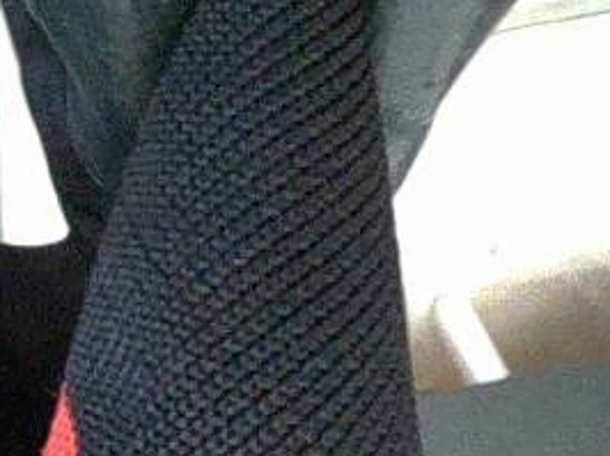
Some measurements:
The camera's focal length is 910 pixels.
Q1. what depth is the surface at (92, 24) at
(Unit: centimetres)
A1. 6.5 cm, roughly.

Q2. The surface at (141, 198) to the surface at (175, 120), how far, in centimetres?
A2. Roughly 0.6 cm in a straight line.

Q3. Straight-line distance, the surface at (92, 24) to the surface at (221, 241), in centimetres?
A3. About 2.1 cm apart.

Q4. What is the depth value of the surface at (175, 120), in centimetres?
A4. Around 5.9 cm.

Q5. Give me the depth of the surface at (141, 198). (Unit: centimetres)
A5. The camera is 6.0 cm from the surface at (141, 198).

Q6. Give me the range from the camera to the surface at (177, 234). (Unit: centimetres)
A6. 5.8 cm.

